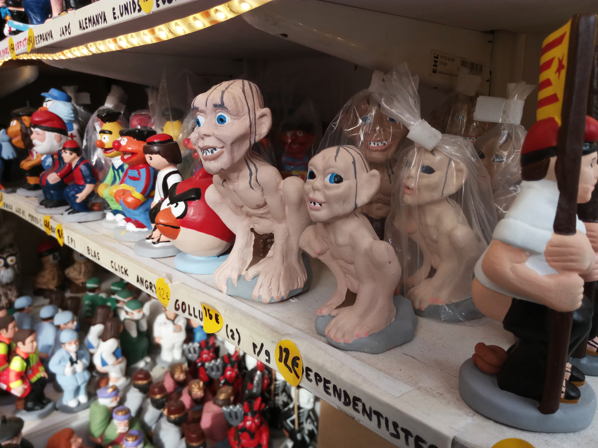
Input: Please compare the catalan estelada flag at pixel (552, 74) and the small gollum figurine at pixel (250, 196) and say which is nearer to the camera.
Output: The catalan estelada flag is nearer.
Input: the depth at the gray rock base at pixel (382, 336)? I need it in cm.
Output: I'd estimate 39.7 cm.
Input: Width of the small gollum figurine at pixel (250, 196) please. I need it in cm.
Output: The small gollum figurine at pixel (250, 196): about 7.4 cm.
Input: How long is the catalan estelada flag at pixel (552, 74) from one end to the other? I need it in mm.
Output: Maybe 50 mm.
